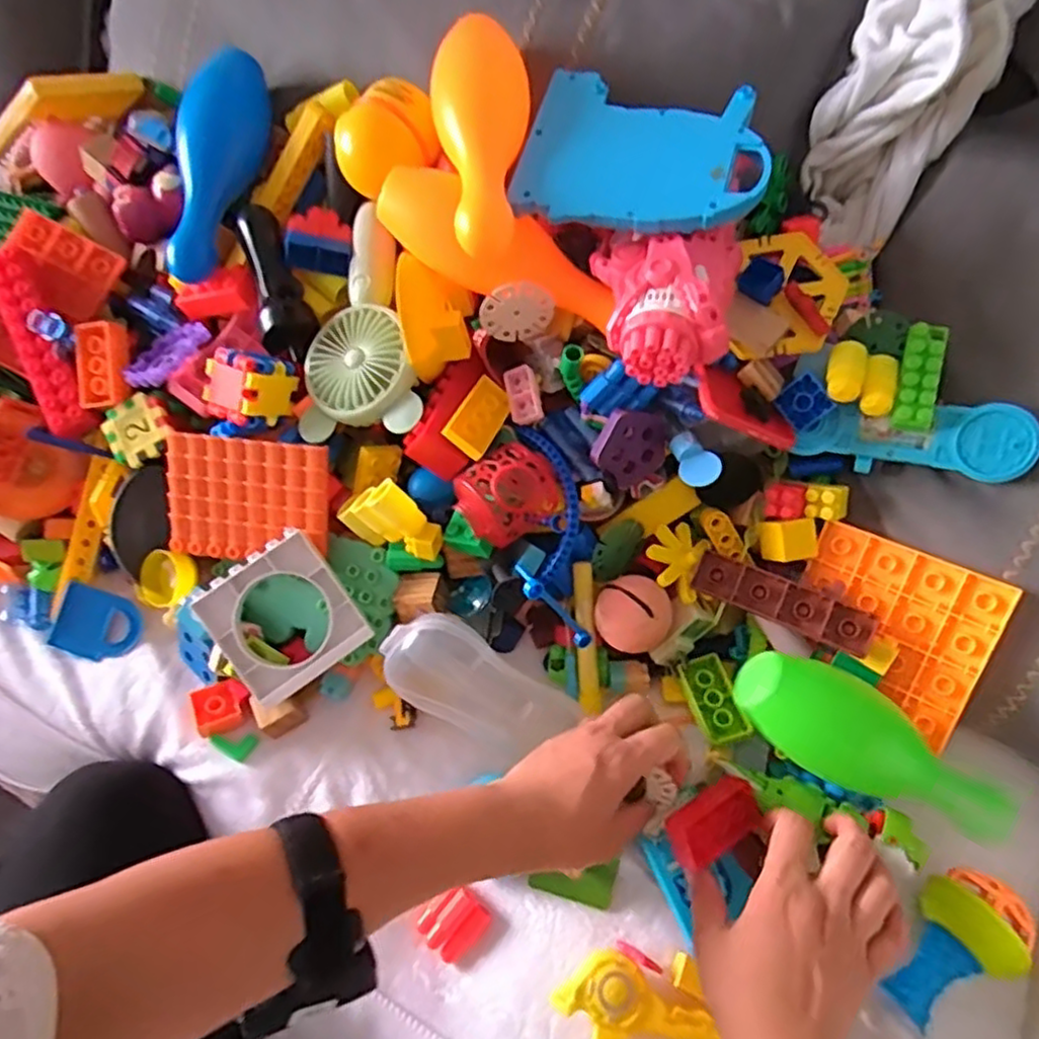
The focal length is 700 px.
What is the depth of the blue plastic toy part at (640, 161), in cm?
44.2
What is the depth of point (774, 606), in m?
0.50
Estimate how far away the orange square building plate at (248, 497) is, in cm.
52.7
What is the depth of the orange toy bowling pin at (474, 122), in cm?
46.1
